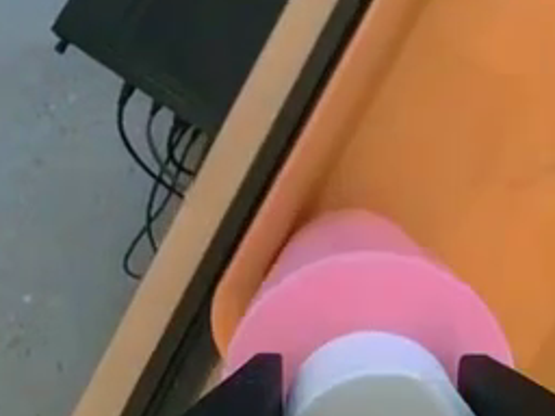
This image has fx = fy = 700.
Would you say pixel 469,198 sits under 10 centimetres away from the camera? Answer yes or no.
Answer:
No.
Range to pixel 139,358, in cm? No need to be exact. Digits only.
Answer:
24
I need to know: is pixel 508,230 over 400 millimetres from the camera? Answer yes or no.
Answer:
No.
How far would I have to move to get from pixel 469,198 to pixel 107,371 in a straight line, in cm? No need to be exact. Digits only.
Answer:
14
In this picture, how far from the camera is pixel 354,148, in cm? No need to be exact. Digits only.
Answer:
25
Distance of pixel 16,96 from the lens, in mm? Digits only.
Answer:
1144
